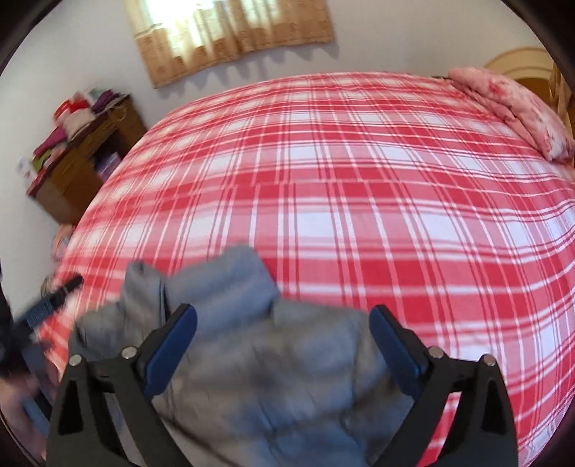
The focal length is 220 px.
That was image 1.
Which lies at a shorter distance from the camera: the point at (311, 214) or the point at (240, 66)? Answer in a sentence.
When the point at (311, 214) and the point at (240, 66) are compared by distance to the camera, the closer is the point at (311, 214).
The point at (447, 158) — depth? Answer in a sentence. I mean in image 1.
The point at (447, 158) has a depth from the camera of 0.276 m.
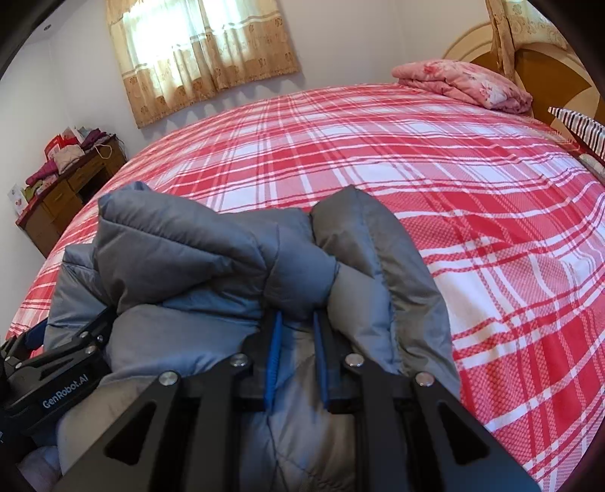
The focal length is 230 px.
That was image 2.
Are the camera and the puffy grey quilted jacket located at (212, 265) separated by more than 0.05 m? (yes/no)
yes
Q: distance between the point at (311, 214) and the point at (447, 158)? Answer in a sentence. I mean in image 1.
Measured in 3D, the distance from the point at (311, 214) to the point at (447, 158) is 0.276 m.
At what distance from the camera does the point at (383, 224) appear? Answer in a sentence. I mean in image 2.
The point at (383, 224) sits 0.124 m from the camera.
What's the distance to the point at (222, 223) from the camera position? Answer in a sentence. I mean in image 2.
Relative to the camera, the point at (222, 223) sits at a depth of 0.105 m.
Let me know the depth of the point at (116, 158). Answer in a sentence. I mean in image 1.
In camera coordinates, the point at (116, 158) has a depth of 1.348 m.
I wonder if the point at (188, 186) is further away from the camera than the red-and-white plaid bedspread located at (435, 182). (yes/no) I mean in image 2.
yes
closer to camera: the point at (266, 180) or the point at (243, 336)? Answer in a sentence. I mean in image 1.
Between the point at (243, 336) and the point at (266, 180), the nearer to the camera turns out to be the point at (243, 336).
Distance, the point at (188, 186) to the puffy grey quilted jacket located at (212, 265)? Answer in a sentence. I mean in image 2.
The segment joining the point at (188, 186) and the puffy grey quilted jacket located at (212, 265) has a length of 0.292 m.
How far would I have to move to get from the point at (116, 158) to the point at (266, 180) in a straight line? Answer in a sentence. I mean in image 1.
The point at (266, 180) lies at a distance from the point at (116, 158) of about 1.781 m.
